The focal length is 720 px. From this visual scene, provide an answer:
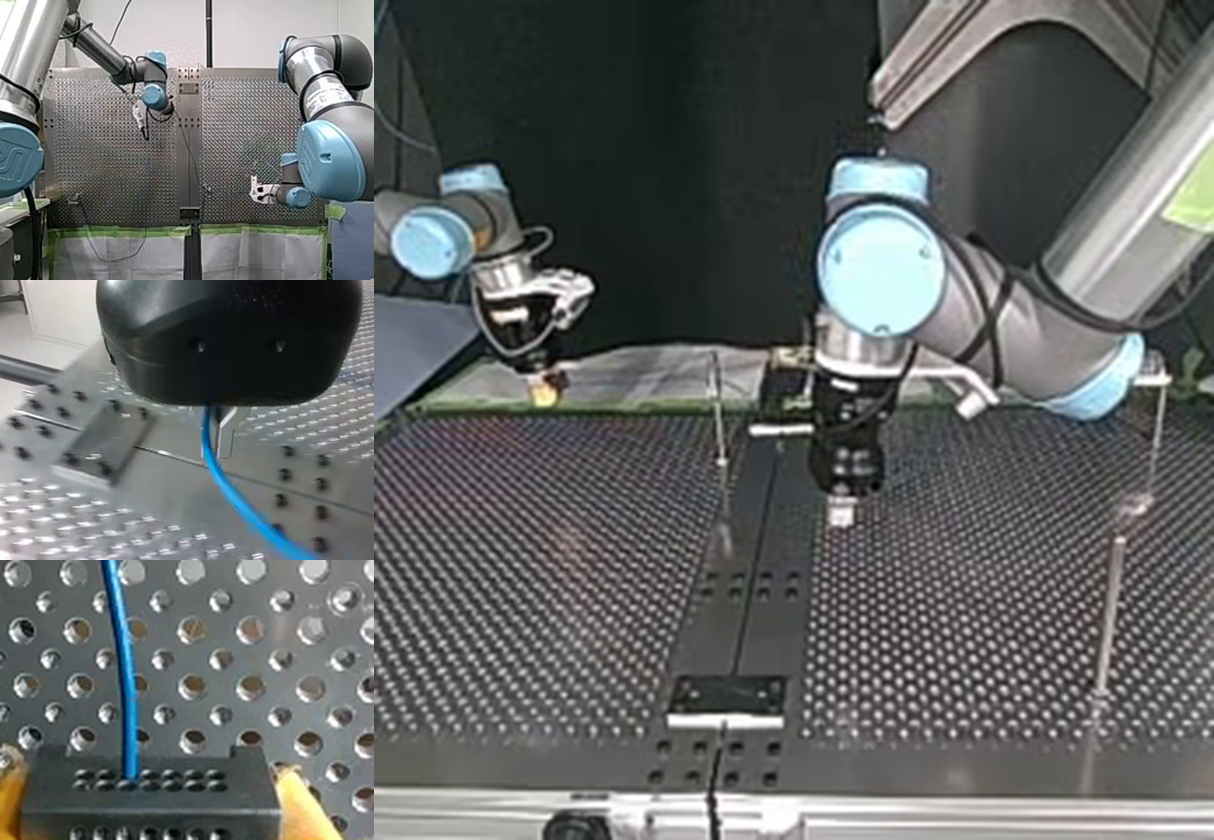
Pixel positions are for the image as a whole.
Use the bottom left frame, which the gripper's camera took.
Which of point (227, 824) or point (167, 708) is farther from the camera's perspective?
point (167, 708)

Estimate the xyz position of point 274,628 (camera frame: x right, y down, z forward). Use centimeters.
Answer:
(2.9, -2.4, 24.6)

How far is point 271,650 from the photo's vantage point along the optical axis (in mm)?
248

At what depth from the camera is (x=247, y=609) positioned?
0.803 ft

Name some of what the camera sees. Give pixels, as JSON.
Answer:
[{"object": "cable", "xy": [114, 571]}, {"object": "dark grey connector", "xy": [148, 795]}]

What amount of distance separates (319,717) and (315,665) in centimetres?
1.9

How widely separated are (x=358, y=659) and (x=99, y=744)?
0.311ft

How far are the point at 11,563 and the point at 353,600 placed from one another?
116 mm

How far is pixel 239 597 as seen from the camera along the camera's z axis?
24.4 centimetres

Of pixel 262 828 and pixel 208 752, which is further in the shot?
pixel 208 752

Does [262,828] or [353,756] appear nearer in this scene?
[262,828]

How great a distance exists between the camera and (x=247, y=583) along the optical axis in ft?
0.80

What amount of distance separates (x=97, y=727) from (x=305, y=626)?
81 millimetres

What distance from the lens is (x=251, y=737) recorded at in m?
0.26

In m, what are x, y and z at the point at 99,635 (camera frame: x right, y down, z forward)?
(-0.030, -0.022, 0.251)

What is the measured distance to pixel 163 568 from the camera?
0.24 m

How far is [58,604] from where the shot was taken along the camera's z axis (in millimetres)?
249

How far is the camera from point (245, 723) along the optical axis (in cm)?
25.6
